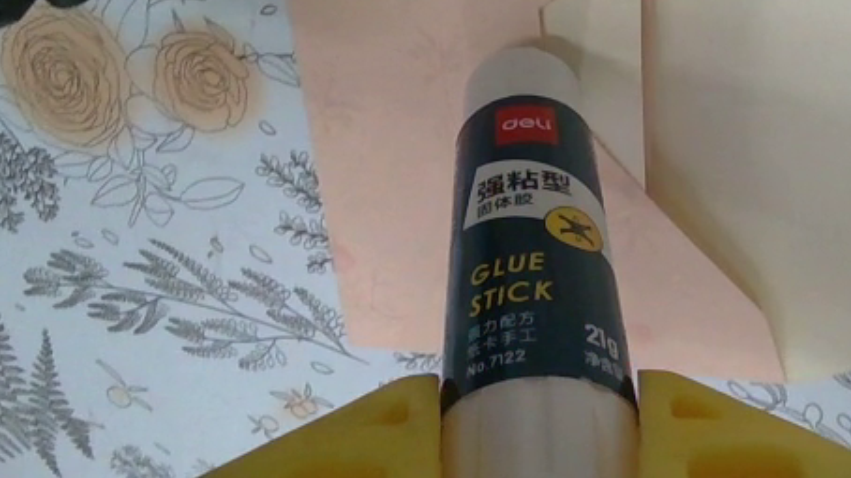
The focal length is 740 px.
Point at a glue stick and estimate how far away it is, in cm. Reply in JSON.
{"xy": [540, 407], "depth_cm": 7.6}
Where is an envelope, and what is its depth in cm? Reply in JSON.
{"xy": [840, 29], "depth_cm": 14.3}
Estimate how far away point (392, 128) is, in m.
0.173
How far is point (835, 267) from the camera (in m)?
0.160
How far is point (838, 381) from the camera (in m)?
0.170
